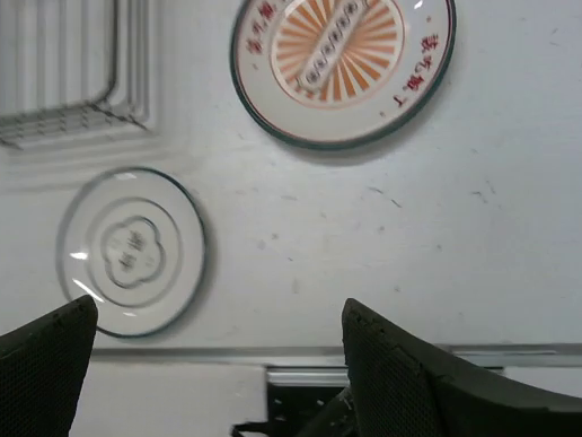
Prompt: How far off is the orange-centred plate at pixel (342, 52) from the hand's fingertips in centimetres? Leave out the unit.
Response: 35.4

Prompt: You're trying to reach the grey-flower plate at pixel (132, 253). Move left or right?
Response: left

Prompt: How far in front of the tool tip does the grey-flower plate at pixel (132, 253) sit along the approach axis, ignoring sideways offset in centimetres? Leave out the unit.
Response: 22.5

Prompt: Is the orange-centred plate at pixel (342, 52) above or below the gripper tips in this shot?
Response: above

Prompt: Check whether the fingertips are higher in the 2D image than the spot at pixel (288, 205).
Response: no

